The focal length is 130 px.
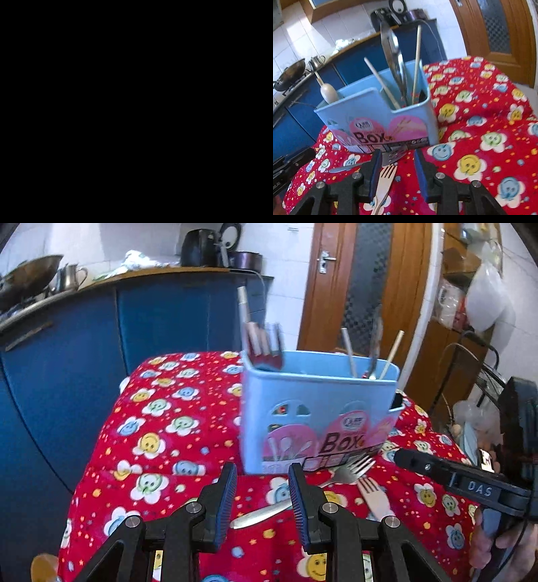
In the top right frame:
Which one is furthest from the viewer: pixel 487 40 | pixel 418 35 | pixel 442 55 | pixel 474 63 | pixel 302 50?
pixel 442 55

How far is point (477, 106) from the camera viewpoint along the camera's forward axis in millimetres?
192

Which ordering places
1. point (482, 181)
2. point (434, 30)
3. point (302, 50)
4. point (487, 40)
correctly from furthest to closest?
point (434, 30), point (487, 40), point (302, 50), point (482, 181)

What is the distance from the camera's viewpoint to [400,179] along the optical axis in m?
0.140

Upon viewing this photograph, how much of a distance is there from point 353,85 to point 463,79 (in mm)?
246

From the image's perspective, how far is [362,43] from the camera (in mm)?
718

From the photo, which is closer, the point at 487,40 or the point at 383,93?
the point at 383,93

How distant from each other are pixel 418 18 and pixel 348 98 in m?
1.402

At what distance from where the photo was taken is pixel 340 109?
6.04 inches

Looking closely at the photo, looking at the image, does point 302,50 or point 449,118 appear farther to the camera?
point 302,50

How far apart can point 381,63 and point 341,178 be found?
0.820 meters

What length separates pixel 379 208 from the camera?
0.374 feet

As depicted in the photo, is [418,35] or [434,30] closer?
[418,35]

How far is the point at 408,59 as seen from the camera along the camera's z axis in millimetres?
1031

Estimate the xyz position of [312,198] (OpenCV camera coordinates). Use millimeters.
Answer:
(-55, 53, 43)

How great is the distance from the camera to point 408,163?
159mm

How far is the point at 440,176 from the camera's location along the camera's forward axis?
7.2 centimetres

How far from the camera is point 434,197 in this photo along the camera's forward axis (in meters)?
0.060

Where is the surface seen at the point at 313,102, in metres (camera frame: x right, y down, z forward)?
(-0.524, -0.046, 0.574)

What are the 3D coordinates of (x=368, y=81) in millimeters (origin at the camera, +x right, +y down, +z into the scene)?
(-60, -44, 197)

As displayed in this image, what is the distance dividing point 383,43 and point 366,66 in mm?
694

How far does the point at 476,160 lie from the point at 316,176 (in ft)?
1.004

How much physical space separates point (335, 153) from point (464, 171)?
257mm
